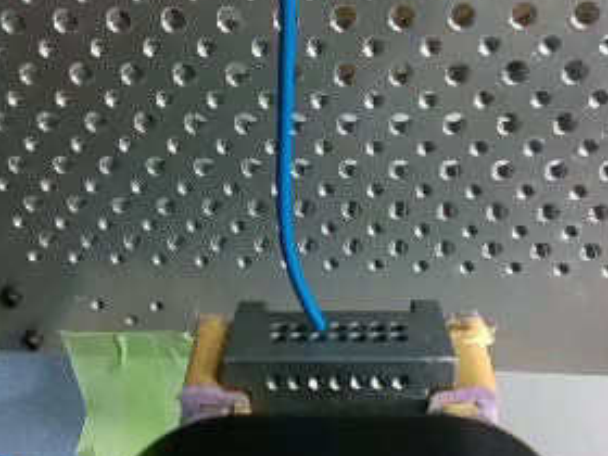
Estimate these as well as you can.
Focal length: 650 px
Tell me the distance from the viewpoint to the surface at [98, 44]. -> 25 centimetres
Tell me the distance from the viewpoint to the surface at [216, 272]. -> 30 centimetres
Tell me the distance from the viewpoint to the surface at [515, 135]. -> 24 centimetres
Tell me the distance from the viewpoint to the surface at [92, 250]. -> 31 centimetres
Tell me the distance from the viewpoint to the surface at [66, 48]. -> 25 centimetres
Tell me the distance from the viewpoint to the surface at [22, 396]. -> 41 centimetres
